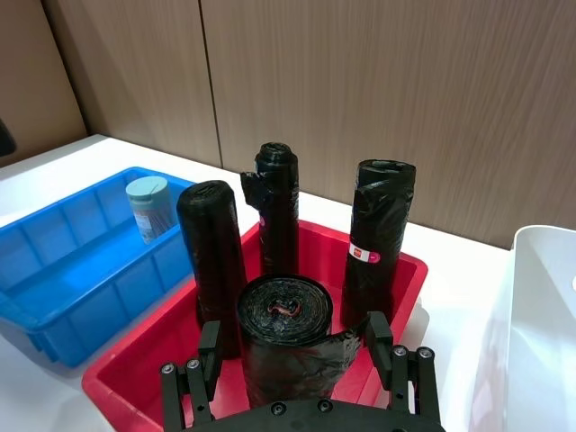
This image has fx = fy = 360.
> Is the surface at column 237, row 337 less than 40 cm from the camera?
yes
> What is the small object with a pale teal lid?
A small lidded container
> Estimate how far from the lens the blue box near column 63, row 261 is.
43.6 cm
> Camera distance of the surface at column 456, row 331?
34.7 cm
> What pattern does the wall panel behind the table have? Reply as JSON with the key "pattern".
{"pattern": "wood grain"}
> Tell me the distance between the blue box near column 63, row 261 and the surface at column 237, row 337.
27.1 cm
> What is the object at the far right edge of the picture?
It is a white plastic bin, only partly in view.
